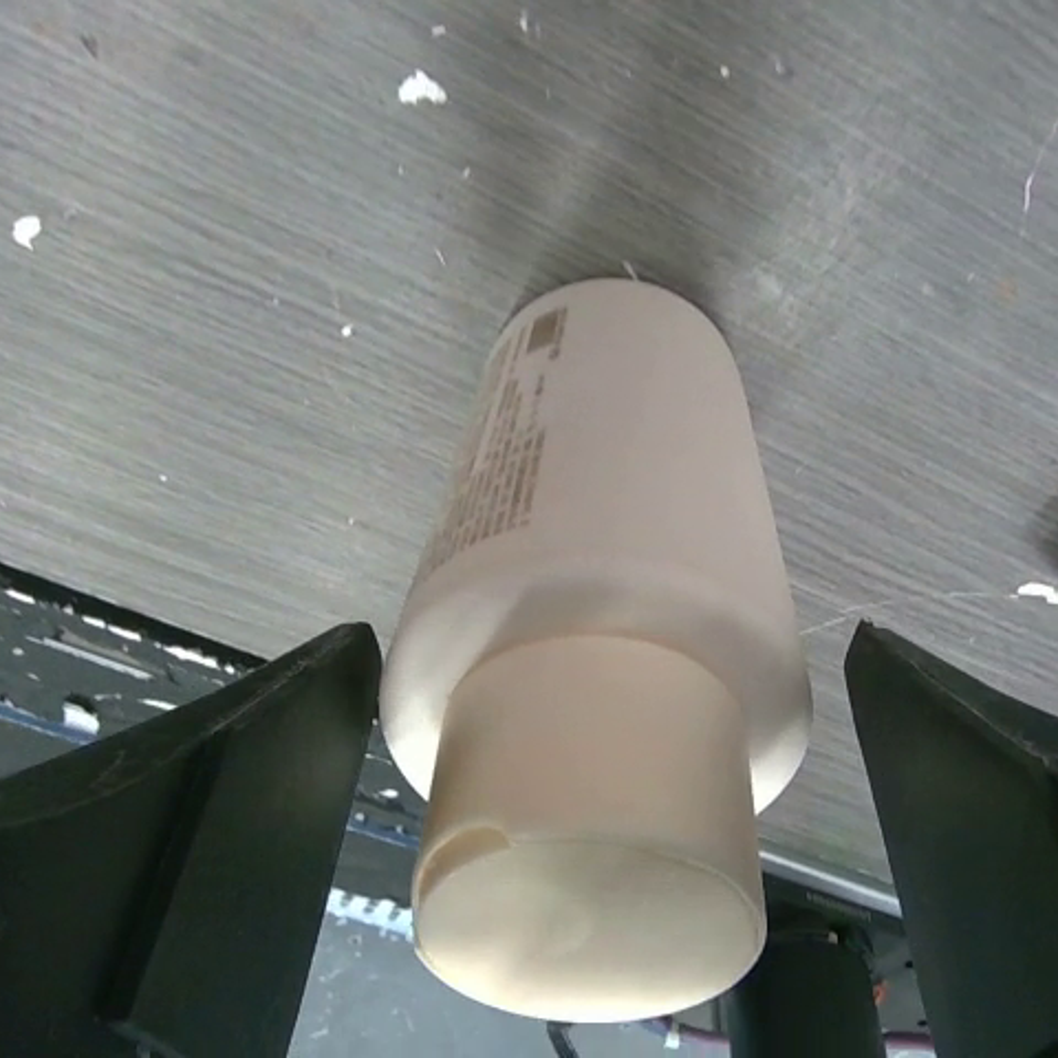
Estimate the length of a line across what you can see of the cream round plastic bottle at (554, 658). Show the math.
Physical size ≈ 6.6 cm
Opposite edges: (382, 685), (794, 621)
Size in pixels = sqrt((794 - 382)^2 + (685 - 621)^2) = 417 px
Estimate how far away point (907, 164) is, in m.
0.20
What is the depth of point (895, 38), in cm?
18.6
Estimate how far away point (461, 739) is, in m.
0.12
